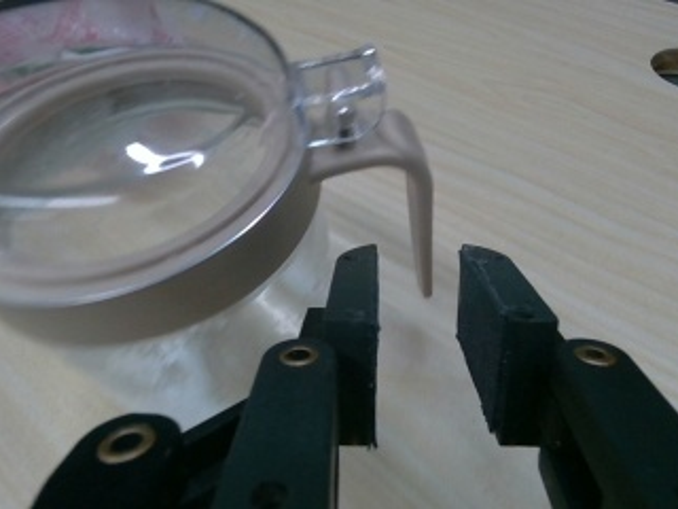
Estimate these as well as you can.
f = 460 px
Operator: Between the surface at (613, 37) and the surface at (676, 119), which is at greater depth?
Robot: The surface at (613, 37)
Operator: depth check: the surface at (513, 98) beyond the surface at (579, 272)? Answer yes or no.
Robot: Yes
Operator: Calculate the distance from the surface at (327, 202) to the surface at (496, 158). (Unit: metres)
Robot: 0.088 m
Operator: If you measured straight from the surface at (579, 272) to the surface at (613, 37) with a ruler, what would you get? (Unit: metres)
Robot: 0.203 m
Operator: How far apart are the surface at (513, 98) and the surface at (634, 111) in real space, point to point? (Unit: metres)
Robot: 0.066 m
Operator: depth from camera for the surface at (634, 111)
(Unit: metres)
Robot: 0.239 m
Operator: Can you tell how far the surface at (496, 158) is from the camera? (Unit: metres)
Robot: 0.225 m
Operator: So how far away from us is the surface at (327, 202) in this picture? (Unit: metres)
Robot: 0.215 m
